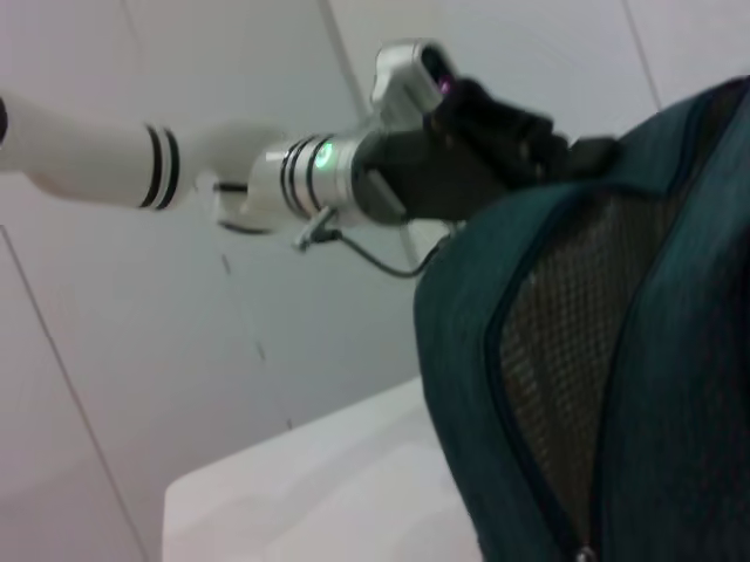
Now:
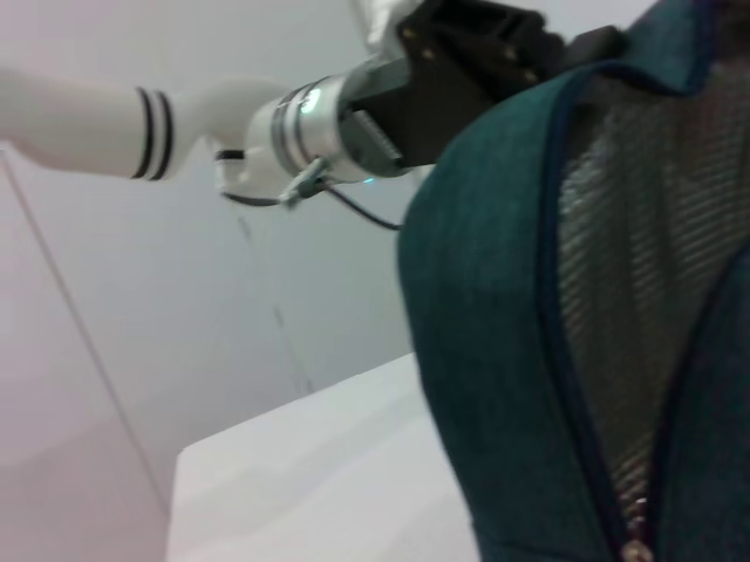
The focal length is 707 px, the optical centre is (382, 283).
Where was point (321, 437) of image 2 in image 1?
[311, 466]
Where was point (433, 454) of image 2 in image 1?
[422, 479]
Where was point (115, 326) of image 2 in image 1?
[96, 363]
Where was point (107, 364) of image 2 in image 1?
[87, 402]
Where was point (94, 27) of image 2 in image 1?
[82, 70]
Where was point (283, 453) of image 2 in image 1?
[273, 483]
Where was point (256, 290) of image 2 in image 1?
[238, 327]
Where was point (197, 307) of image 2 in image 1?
[179, 344]
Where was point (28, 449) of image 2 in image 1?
[5, 488]
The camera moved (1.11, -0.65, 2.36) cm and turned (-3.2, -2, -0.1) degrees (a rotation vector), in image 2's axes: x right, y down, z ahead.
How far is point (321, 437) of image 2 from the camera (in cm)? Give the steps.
Same point in image 1: (311, 466)
Lens distortion: small
With the camera's turn undone = (311, 466) rotated by (3.2, 2, 0.1) degrees = (336, 424)
Disparity in x = 336 - 321 = 15 px
Pixels from centre = 336 - 382 = -46 px
Depth = (focal length · move right - pixels from centre · move ahead) / disparity = (707 · 1.11 - (-46) · 2.36) / 15 = (784.77 - (-108.56)) / 15 = 893.33 / 15 = 59.6 cm
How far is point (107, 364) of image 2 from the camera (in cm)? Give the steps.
Same point in image 1: (87, 402)
Lens distortion: small
With the camera's turn undone = (87, 402) rotated by (3.2, 2, 0.1) degrees = (118, 360)
Disparity in x = 118 - 107 = 11 px
Pixels from centre = 118 - 382 = -264 px
Depth = (focal length · move right - pixels from centre · move ahead) / disparity = (707 · 1.11 - (-264) · 2.36) / 11 = (784.77 - (-623.04)) / 11 = 1407.81 / 11 = 128.0 cm
